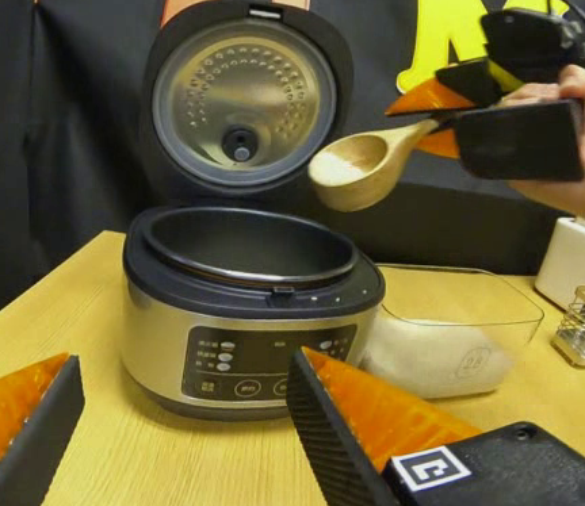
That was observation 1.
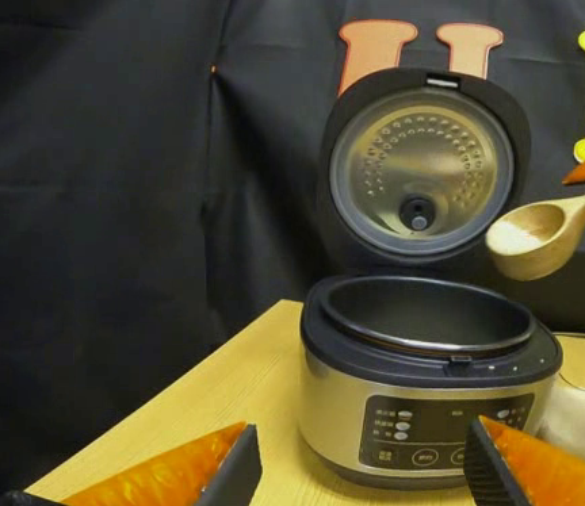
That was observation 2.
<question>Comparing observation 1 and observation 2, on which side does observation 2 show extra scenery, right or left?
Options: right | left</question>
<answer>left</answer>
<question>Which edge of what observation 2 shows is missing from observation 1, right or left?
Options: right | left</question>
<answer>left</answer>
